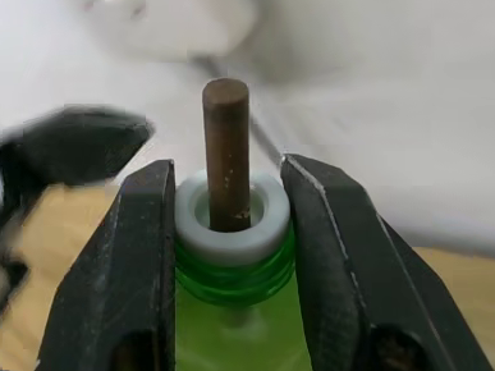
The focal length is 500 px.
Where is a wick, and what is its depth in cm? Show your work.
Pixel: (225, 152)
Opposite edges: (225, 78), (227, 230)
Size in the image = √((227 - 225)² + (230 - 78)²) = 152 px
Actual size ≈ 2.6 cm
Depth = focal length · actual size / size in the image = 500 · 2.6 / 152 = 8.6 cm
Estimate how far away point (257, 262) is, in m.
0.08
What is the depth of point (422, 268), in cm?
6.7
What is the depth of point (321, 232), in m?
0.08
